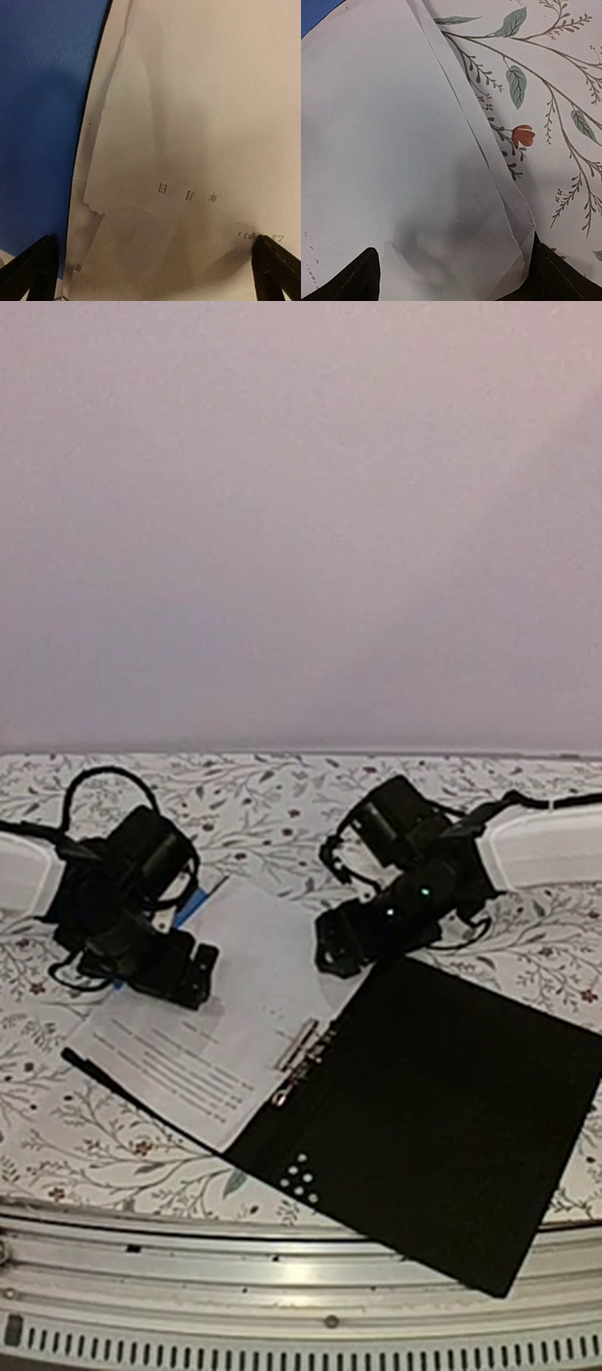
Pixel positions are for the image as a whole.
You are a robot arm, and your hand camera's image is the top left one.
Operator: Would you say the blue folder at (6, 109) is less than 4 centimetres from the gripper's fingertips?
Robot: no
